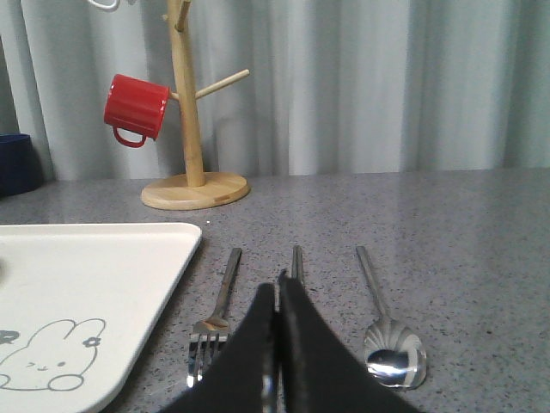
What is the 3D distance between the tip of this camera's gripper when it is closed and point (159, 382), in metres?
0.171

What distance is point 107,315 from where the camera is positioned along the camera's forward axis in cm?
31.8

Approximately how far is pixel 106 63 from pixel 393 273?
1.751 feet

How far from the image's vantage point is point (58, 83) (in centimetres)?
65.9

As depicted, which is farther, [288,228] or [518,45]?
[518,45]

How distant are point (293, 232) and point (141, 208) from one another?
0.213 metres

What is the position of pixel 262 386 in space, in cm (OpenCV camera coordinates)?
(-0.2, 3.0, 6.8)

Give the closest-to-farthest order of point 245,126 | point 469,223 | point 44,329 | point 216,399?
point 216,399 → point 44,329 → point 469,223 → point 245,126

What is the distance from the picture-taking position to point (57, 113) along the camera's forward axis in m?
0.671

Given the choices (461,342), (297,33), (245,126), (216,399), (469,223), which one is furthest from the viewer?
(245,126)

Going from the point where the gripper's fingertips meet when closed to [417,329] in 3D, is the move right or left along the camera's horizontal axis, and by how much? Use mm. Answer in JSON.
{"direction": "right", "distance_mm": 96}

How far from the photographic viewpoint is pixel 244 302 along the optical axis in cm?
33.0

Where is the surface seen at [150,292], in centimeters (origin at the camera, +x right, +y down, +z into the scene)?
(-9.9, 7.8, 34.6)

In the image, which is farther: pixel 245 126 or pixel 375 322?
pixel 245 126

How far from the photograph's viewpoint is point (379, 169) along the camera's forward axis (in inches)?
26.70

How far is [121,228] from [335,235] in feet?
0.754

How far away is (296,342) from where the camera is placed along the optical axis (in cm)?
8.2

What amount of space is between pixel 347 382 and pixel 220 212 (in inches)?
18.12

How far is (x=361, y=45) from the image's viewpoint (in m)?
0.624

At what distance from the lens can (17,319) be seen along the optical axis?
1.037 feet

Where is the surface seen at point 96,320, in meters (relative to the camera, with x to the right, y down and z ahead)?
(-0.128, 0.090, 0.311)

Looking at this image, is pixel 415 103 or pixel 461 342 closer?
pixel 461 342

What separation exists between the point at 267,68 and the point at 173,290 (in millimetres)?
417

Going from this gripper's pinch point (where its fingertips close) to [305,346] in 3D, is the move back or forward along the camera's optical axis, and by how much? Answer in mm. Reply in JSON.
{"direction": "back", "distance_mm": 36}

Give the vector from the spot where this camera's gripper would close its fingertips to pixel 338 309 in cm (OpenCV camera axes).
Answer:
(4.6, 5.2, 20.0)

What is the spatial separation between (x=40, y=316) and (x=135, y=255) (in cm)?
10.7

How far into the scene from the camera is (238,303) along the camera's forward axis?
0.329 m
